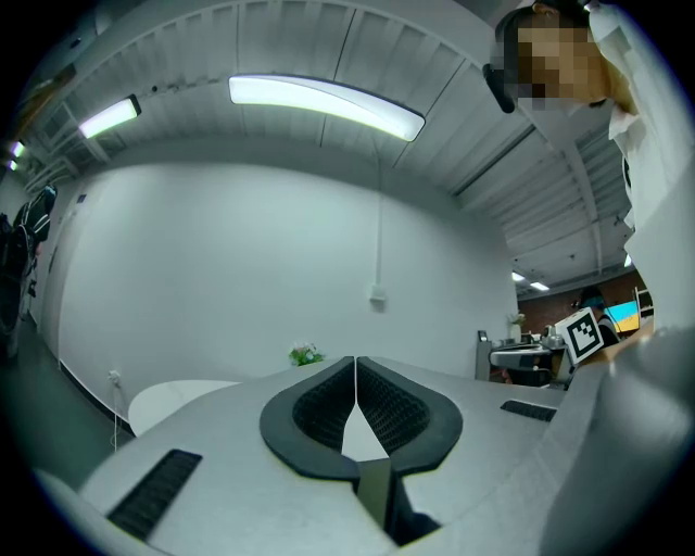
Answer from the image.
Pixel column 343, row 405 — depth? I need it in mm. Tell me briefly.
The distance from the camera to pixel column 343, row 405 is 86mm.

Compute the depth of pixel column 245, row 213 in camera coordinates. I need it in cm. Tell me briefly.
From the lens, pixel column 245, row 213 is about 93.3cm away.

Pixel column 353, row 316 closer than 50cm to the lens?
No

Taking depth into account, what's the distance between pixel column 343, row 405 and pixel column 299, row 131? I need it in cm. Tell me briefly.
Pixel column 343, row 405 and pixel column 299, row 131 sit about 177.3cm from each other.

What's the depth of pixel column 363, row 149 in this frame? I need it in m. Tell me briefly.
From the lens, pixel column 363, row 149 is about 1.264m away.

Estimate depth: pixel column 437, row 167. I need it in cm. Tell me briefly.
The depth of pixel column 437, row 167 is 132.3cm.

